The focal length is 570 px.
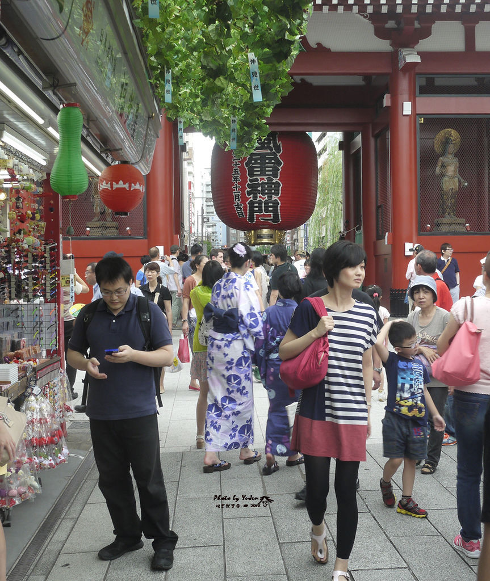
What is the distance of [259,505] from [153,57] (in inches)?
119

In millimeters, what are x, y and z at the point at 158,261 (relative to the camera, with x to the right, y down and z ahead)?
(-1689, -572, 11172)

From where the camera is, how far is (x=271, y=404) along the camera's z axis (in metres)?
4.55

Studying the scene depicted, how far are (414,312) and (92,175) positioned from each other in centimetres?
330

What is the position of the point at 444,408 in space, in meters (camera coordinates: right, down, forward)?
(1.66, 0.98, 4.76)

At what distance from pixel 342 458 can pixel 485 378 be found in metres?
0.91

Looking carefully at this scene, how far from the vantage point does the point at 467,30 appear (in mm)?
13219

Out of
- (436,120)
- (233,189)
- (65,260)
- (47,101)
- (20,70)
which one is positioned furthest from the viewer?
(436,120)

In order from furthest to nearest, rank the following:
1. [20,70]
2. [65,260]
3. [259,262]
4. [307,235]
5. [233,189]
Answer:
[307,235] > [233,189] > [259,262] > [65,260] > [20,70]

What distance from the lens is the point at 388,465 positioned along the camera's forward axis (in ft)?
12.3

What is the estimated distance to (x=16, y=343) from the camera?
4328 millimetres

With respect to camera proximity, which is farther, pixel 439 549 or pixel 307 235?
pixel 307 235

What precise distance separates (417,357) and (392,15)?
34.7 ft

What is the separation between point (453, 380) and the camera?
300 centimetres

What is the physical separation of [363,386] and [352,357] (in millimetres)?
163

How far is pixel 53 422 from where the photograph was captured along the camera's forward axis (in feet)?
14.2

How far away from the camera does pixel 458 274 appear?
1188 cm

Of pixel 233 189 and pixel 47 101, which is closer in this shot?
pixel 47 101

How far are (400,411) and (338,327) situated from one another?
3.67ft

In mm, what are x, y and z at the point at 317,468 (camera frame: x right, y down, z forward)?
(361, 894, 2859)

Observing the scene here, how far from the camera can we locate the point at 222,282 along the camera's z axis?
15.1 ft

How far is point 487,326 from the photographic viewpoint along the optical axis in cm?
303

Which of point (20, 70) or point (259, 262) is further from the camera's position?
point (259, 262)
